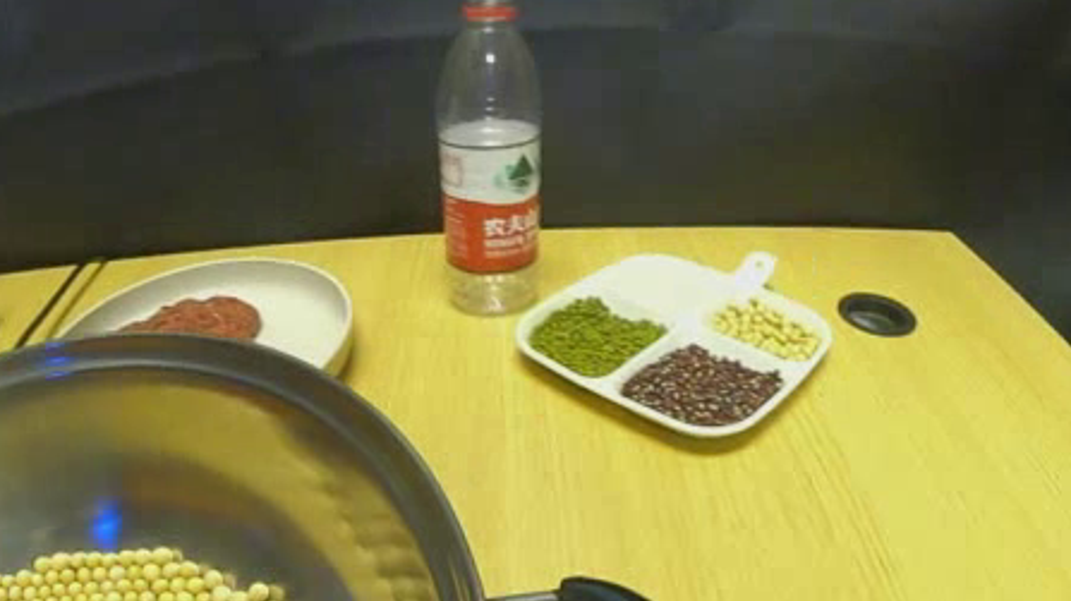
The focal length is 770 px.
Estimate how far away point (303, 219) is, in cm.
59.1
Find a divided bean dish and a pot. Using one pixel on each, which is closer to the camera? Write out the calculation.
Divided bean dish: at (655, 290), depth: about 49.2 cm
Pot: at (123, 439), depth: about 21.7 cm
Depths: 21.7 < 49.2
Closer: pot
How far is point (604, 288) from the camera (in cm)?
49.6
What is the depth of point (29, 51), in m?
0.458
